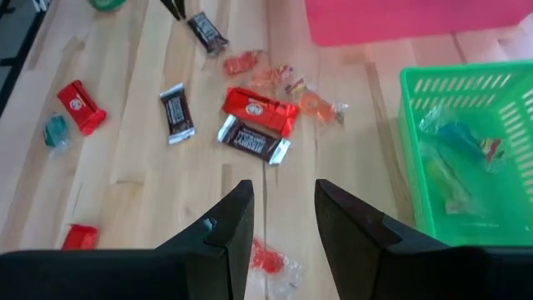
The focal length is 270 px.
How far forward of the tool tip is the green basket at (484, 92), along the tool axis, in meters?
Along the gripper's pointing direction, the green basket at (484, 92) lies ahead of the fingertips by 0.151m.
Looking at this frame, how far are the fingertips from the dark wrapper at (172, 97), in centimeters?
The Euclidean distance from the gripper fingertips to the dark wrapper at (172, 97) is 26.5cm.
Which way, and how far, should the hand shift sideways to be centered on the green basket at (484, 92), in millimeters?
The side-to-side move that centers the gripper on the green basket at (484, 92) is 188mm to the right.
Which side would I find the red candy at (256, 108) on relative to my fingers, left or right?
To reach the red candy at (256, 108), the hand has to go left.
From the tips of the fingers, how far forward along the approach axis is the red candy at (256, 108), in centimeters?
Only counting the approach direction, the red candy at (256, 108) is forward of the fingertip plane by 19.4cm.
